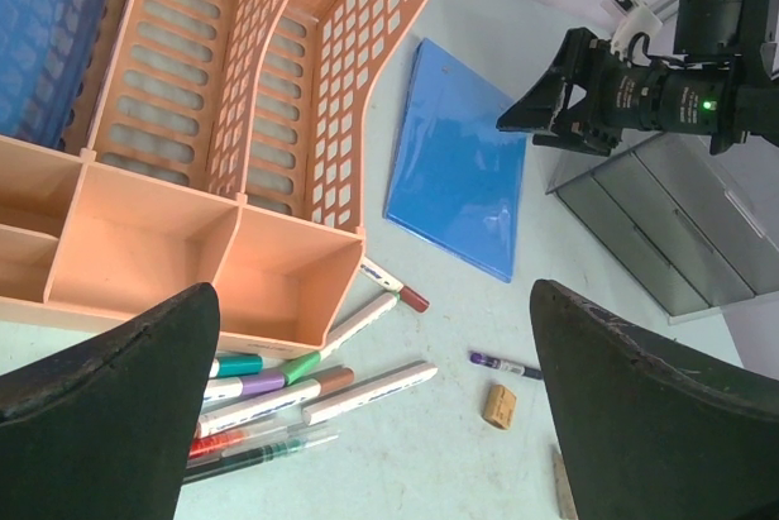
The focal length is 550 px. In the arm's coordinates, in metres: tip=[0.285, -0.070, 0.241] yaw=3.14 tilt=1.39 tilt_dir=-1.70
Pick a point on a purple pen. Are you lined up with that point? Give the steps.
Purple pen: pixel (479, 358)
Spot straight below the gripper: (159, 404)
Offset right in the image ≈ 0.266 m
Offset up in the image ≈ 0.061 m
Image right, in the arm's axes = (cos(yaw), sin(yaw)) = (cos(3.14), sin(3.14)) = (-1.000, 0.002)
Image up, in the arm's axes = (-sin(yaw), cos(yaw)) = (-0.002, -1.000)
Move = offset right × image right + offset up × image up = 0.266 × (-1.000, 0.002) + 0.061 × (-0.002, -1.000) = (-0.266, -0.060) m
Target = tip + move = (0.285, -0.070) + (-0.266, -0.060) = (0.019, -0.130) m
Length of the move = √((-0.266)² + (-0.060)²) = 0.273 m
Lined up (within 0.02 m)? 0.273 ≥ 0.02, so no
